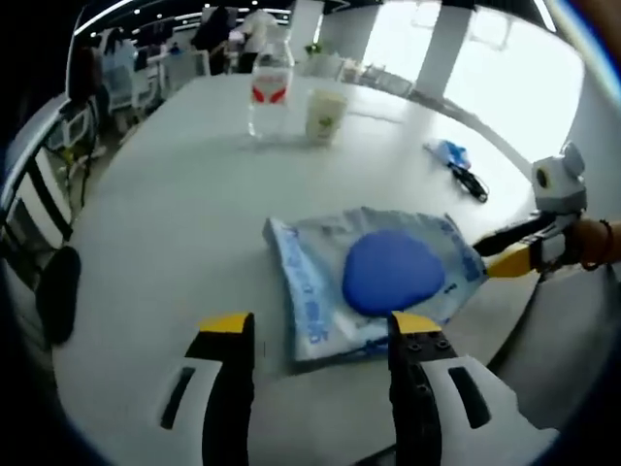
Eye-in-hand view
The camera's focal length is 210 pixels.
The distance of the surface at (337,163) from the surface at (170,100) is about 22.1 inches.
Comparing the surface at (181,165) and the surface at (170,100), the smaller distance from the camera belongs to the surface at (181,165).
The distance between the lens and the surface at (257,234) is 6.7 inches.
